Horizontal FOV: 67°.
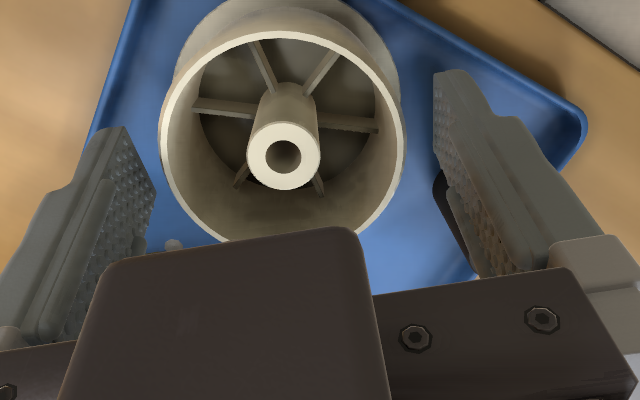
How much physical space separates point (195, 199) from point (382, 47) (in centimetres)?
8.7

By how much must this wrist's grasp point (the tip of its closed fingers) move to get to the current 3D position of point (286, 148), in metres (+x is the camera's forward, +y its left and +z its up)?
(0.009, 0.000, -0.003)

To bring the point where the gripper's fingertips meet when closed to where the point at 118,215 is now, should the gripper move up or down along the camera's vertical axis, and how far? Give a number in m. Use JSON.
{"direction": "down", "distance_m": 0.025}

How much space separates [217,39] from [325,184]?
0.272 feet

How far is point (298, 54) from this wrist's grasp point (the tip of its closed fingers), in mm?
39

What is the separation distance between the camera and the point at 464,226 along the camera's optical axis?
128 millimetres

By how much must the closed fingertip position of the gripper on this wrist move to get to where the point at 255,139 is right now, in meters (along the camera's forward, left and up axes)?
(-0.015, 0.008, -0.003)

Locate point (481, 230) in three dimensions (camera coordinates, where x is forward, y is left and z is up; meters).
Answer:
(0.121, -0.040, -0.008)

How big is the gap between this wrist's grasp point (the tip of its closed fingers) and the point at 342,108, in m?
0.039

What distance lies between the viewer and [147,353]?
1.85 inches

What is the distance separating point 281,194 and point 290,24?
0.082m

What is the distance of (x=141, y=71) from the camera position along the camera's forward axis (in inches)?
7.13

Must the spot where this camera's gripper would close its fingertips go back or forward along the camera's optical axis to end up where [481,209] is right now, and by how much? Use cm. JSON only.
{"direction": "back", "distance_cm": 3.9}

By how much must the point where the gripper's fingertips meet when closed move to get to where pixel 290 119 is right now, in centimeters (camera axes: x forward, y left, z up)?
(-1.5, -0.3, 0.3)

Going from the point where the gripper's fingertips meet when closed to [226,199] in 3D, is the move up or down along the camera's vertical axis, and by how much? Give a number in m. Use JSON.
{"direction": "down", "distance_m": 0.020}

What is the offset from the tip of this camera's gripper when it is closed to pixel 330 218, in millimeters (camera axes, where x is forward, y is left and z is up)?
(16, -15, -27)

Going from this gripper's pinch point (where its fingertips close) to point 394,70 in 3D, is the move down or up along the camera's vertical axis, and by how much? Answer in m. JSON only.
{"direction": "up", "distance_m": 0.028}

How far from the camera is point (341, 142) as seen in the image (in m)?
0.193

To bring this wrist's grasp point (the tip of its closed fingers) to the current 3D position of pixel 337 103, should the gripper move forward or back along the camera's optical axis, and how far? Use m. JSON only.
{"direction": "forward", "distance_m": 0.030}

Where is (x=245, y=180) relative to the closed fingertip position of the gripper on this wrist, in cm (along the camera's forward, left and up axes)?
(4.1, 1.9, -1.3)
